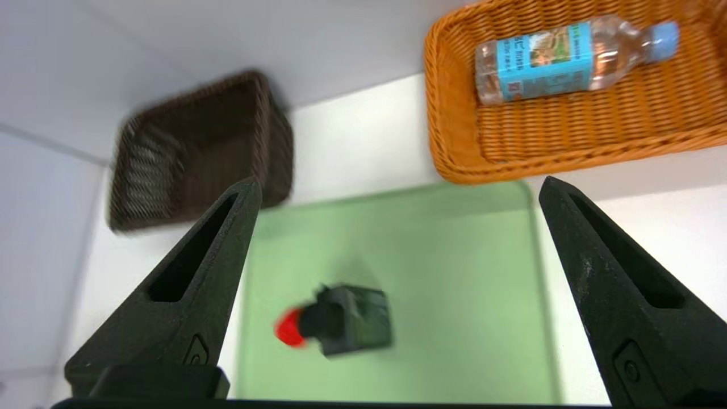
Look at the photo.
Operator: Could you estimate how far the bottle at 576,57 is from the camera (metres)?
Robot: Estimated at 0.343m.
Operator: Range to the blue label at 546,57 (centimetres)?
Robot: It's about 35.4cm away.
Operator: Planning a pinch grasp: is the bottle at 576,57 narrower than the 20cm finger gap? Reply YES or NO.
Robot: YES
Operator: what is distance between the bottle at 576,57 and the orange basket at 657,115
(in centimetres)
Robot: Roughly 10.0cm in a straight line.
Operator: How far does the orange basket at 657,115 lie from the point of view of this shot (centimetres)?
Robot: I'd say 35.5cm.
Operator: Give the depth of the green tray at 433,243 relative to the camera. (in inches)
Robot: The depth is 16.7in.
